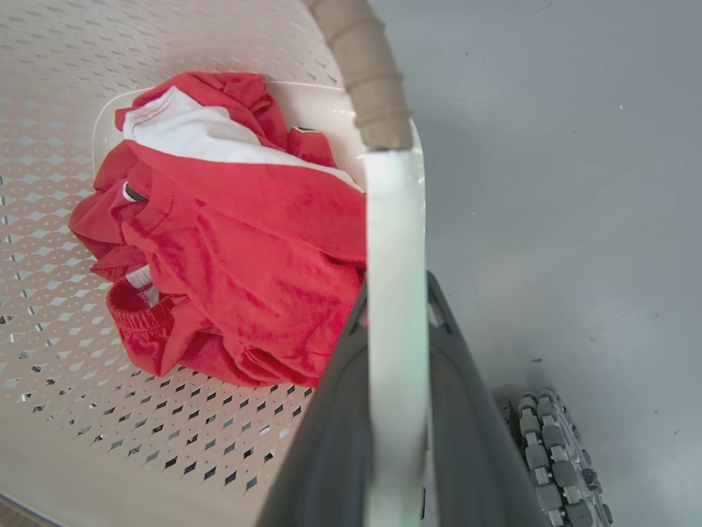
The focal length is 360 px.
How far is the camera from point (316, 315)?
217 millimetres

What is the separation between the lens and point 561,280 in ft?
0.780

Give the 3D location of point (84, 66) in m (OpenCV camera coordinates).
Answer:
(-0.169, -0.125, 0.240)

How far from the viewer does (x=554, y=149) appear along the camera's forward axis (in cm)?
21.9

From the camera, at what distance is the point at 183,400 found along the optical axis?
261 millimetres

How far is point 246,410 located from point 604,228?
0.272 m

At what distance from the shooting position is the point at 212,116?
19.3 centimetres

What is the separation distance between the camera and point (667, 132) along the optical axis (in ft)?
0.680

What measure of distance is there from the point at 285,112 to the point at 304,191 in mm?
85

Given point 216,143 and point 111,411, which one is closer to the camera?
point 216,143

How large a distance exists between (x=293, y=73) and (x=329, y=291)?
13.2 centimetres

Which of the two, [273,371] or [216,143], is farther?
[273,371]

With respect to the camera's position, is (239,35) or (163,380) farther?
(163,380)

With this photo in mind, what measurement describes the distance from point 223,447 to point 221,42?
0.804ft

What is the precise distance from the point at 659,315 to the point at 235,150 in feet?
0.924

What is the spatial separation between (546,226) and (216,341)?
0.245 meters

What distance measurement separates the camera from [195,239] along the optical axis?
0.232m

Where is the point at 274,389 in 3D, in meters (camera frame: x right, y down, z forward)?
(-0.055, 0.091, 0.268)

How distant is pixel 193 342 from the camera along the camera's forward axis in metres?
0.266

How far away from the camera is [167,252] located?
0.753 feet

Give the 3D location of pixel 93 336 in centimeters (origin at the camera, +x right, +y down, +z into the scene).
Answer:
(-19.4, 5.5, 29.1)
